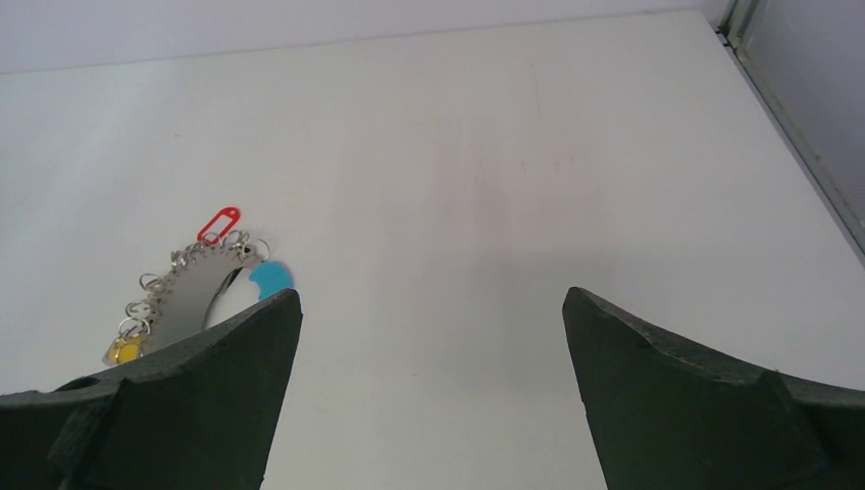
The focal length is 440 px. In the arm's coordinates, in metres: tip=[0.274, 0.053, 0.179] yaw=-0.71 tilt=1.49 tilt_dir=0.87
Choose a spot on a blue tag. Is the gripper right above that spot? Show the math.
Blue tag: at (271, 276)
Where the gripper would land: (465, 419)
Error right in the image ≈ -0.164 m
Error up in the image ≈ 0.124 m
Image right, in the arm's axes = (cos(yaw), sin(yaw)) = (cos(-0.71), sin(-0.71)) = (0.758, -0.652)
Image up, in the arm's axes = (-sin(yaw), cos(yaw)) = (0.652, 0.758)
Move = error right * image right + error up * image up = -0.164 * (0.758, -0.652) + 0.124 * (0.652, 0.758) = (-0.043, 0.201) m
Target = tip + move = (0.274, 0.053) + (-0.043, 0.201) = (0.231, 0.254) m
Length of the move = sqrt((-0.043)^2 + 0.201^2) = 0.206 m
Lined up (within 0.02 m)? 0.206 >= 0.02, so no
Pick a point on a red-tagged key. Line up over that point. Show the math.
Red-tagged key: at (226, 218)
Where the gripper would land: (465, 419)
Error right in the image ≈ -0.227 m
Error up in the image ≈ 0.195 m
Image right, in the arm's axes = (cos(yaw), sin(yaw)) = (cos(-0.71), sin(-0.71)) = (0.758, -0.652)
Image up, in the arm's axes = (-sin(yaw), cos(yaw)) = (0.652, 0.758)
Move = error right * image right + error up * image up = -0.227 * (0.758, -0.652) + 0.195 * (0.652, 0.758) = (-0.045, 0.296) m
Target = tip + move = (0.274, 0.053) + (-0.045, 0.296) = (0.229, 0.349) m
Length of the move = sqrt((-0.045)^2 + 0.296^2) = 0.299 m
Lined up to begin with (within 0.02 m)? 0.299 >= 0.02, so no
